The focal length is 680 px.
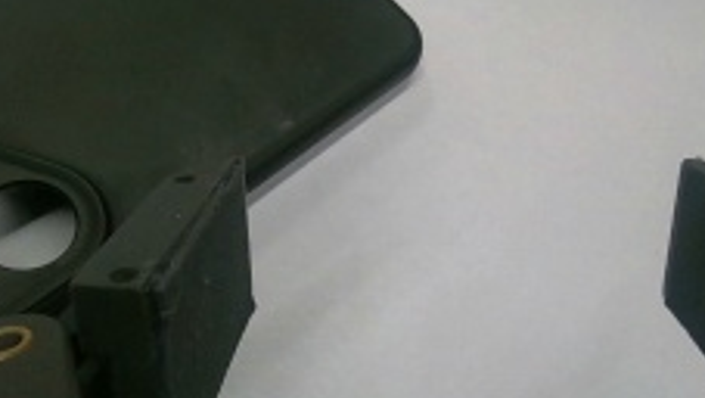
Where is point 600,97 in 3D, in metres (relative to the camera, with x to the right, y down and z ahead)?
(0.082, -0.033, 0.216)

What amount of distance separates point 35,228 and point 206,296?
0.253 feet

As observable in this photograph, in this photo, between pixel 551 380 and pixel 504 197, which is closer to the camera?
pixel 551 380

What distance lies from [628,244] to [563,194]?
0.080 ft

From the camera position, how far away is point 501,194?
0.610 ft

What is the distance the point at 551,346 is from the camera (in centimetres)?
17.0

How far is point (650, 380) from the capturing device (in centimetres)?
17.5

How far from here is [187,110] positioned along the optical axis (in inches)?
6.07

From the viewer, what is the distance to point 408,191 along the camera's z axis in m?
0.177

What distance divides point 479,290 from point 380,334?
0.100 ft

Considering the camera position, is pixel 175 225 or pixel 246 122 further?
pixel 246 122

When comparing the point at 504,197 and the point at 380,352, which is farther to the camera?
the point at 504,197

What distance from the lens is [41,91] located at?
0.476 feet

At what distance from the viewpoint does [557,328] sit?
0.568 ft

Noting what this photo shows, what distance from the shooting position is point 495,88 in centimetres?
20.3

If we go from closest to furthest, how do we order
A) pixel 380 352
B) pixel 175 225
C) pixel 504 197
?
pixel 175 225 → pixel 380 352 → pixel 504 197

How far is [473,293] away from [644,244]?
0.062m

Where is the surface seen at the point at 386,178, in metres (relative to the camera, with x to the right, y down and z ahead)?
(0.009, -0.005, 0.176)

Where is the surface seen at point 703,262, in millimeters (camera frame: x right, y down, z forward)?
(50, 9, 92)

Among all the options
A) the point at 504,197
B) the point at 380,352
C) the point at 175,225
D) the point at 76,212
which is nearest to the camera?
the point at 175,225

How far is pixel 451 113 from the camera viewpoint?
0.193 m

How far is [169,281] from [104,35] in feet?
0.340

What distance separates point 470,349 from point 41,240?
0.325 feet
